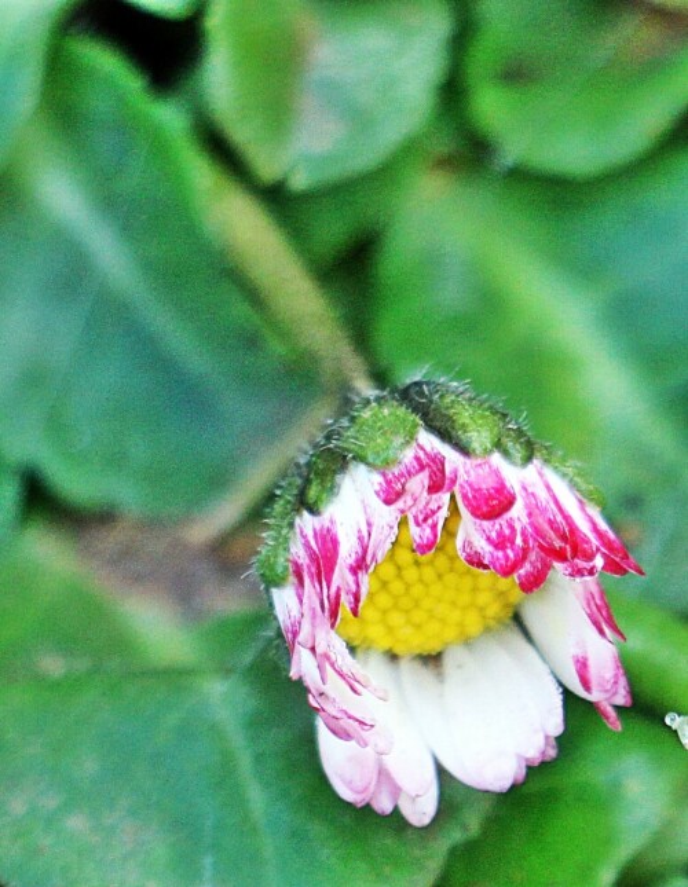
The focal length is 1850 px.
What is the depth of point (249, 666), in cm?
7.8
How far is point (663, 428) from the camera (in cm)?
8.2
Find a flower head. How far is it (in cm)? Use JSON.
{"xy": [441, 596], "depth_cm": 7.2}
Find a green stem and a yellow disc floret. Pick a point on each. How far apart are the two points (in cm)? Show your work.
Green stem: at (282, 283), depth ≈ 8.2 cm
Yellow disc floret: at (428, 598), depth ≈ 7.2 cm
Offset in the image plane ≈ 1.4 cm
Depth offset = 8.2 − 7.2 = 1.0 cm
Distance = √(offset in the image plane² + depth offset²) = √(1.4² + 1.0²) = 1.7 cm
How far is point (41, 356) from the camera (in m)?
0.081
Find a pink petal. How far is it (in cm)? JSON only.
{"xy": [574, 642], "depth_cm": 7.3}
